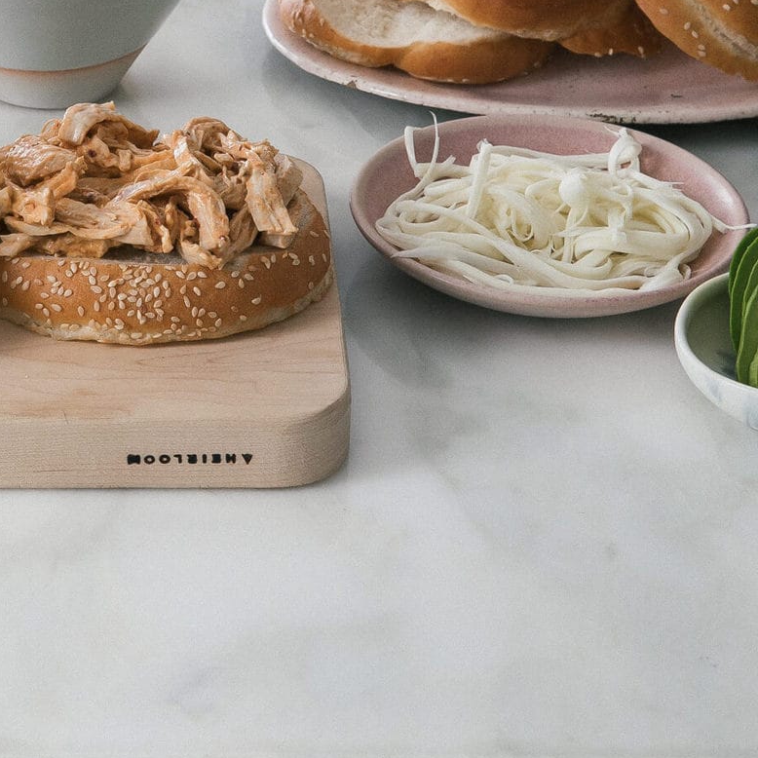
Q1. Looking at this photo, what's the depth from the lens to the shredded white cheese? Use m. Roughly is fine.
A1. 0.89

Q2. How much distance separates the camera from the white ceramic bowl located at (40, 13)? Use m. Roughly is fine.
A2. 0.96

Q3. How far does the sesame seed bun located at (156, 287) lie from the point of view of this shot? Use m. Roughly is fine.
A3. 0.83

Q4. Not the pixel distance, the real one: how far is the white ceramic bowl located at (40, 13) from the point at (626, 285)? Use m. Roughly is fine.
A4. 0.25

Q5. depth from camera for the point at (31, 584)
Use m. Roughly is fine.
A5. 0.78

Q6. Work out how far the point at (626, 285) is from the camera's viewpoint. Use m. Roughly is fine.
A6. 0.87

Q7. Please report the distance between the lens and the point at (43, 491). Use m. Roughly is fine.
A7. 0.81

